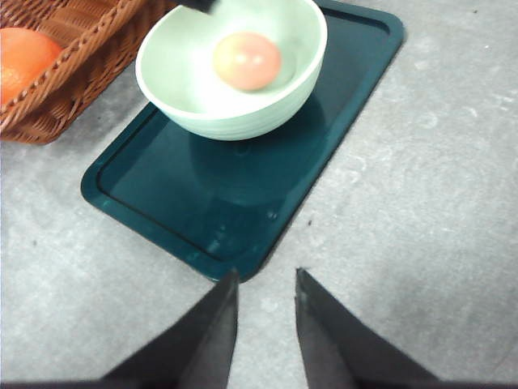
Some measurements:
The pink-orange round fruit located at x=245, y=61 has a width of 5.3 cm.
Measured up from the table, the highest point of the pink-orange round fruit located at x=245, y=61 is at 4.5 cm.
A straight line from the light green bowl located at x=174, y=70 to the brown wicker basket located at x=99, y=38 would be 6.3 cm long.
